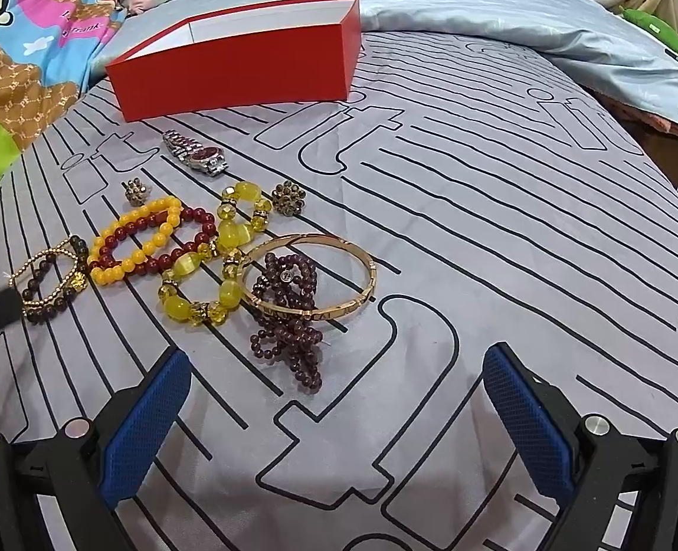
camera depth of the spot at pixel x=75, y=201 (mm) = 224
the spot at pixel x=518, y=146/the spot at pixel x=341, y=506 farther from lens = spot at pixel x=518, y=146
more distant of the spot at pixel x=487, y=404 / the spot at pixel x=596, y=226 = spot at pixel x=596, y=226
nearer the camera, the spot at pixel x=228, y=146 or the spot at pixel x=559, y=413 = spot at pixel x=559, y=413
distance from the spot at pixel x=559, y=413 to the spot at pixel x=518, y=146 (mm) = 201
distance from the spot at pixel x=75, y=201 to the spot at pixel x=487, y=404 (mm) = 296
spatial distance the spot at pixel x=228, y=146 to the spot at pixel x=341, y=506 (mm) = 234
